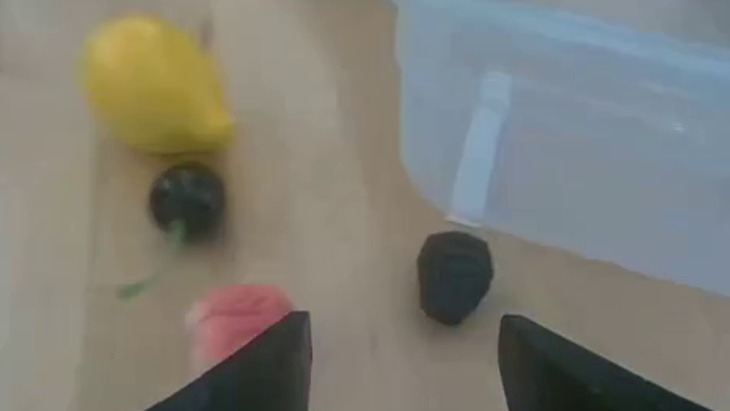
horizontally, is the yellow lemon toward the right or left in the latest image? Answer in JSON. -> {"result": "left"}
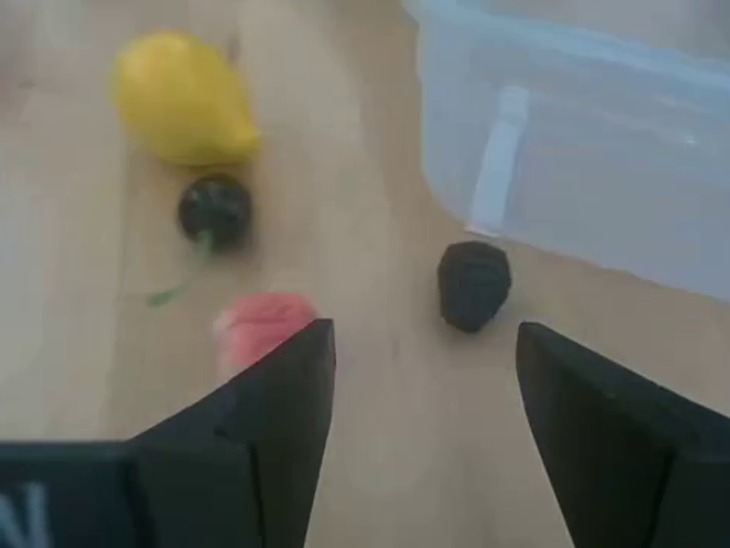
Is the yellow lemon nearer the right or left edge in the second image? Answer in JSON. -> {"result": "left"}
